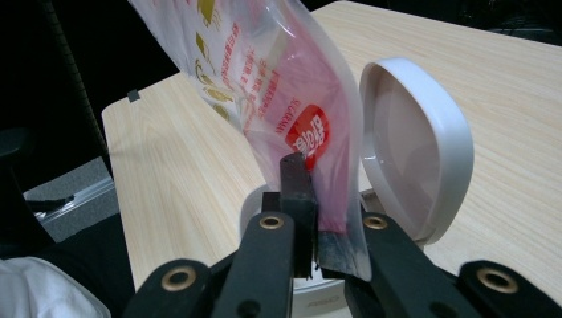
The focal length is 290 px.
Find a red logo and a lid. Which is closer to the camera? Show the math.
Red logo: pixel (306, 138), depth ≈ 9.6 cm
Lid: pixel (416, 149), depth ≈ 12.0 cm
Comparison: 9.6 < 12.0
Closer: red logo
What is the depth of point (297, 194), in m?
0.08
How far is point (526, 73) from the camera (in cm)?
36.7
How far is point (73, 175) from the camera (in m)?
1.42
